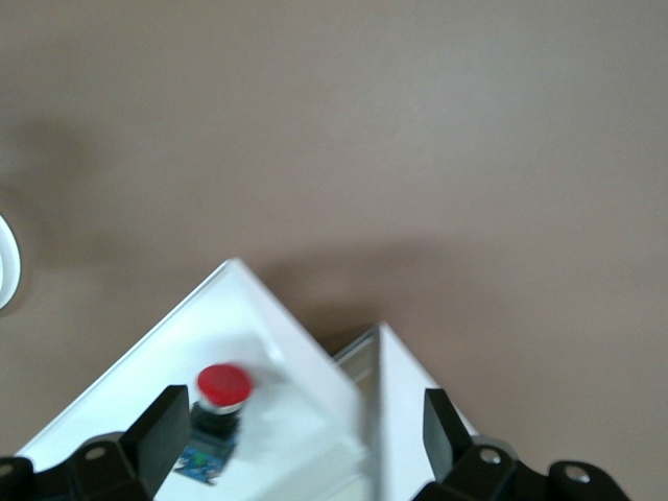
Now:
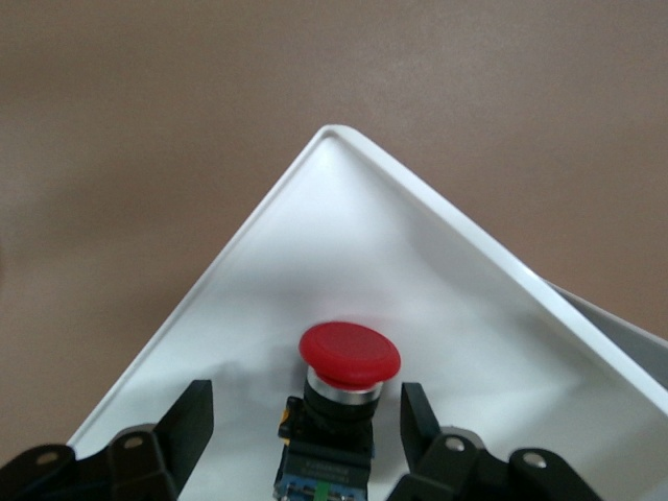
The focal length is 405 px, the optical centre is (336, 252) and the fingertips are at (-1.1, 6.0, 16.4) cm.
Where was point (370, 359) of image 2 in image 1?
[231, 391]
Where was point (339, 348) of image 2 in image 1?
[216, 383]
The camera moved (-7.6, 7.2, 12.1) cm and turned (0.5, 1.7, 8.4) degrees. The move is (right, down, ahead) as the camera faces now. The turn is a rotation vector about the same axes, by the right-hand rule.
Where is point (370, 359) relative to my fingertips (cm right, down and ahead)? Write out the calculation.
Same point in image 1: (231, 391)
Lens distortion: small
With the camera's turn undone = (231, 391) rotated by (-0.5, -1.7, -8.4) degrees = (240, 411)
Shift in x = 240 − 370 = -130 px
Pixels from centre = 240 − 336 = -96 px
Depth = (focal length × move right − pixels from centre × move ahead) / shift = (405 × (-7.6) − (-96) × 12.1) / (-130) = (-3078 − (-1161.6)) / (-130) = -1916.4 / (-130) = 14.7 cm
Right of the camera = (x − centre x) × depth / focal length = (370 − 336) × 14.7 / 405 = 1.2 cm
Down from the camera = (y − centre y) × depth / focal length = (359 − 252) × 14.7 / 405 = 3.9 cm
From the fingertips = (right, down, depth) − fingertips = (1.2, 3.9, 14.7) − (-1.1, 6.0, 16.4) = (2.3, -2.1, -1.7) cm
Between the fingers? no
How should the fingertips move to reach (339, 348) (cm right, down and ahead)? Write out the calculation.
Same point in image 1: (216, 383)
Lens distortion: small
With the camera's turn undone = (216, 383) rotated by (-0.5, -1.7, -8.4) degrees = (223, 405)
Shift in x = 223 − 339 = -116 px
Pixels from centre = 223 − 336 = -113 px
Depth = (focal length × move right − pixels from centre × move ahead) / shift = (405 × (-7.6) − (-113) × 12.1) / (-116) = (-3078 − (-1367.3)) / (-116) = -1710.7 / (-116) = 14.7 cm
Right of the camera = (x − centre x) × depth / focal length = (339 − 336) × 14.7 / 405 = 0.1 cm
Down from the camera = (y − centre y) × depth / focal length = (348 − 252) × 14.7 / 405 = 3.5 cm
From the fingertips = (right, down, depth) − fingertips = (0.1, 3.5, 14.7) − (-1.1, 6.0, 16.4) = (1.2, -2.5, -1.7) cm
Between the fingers? no
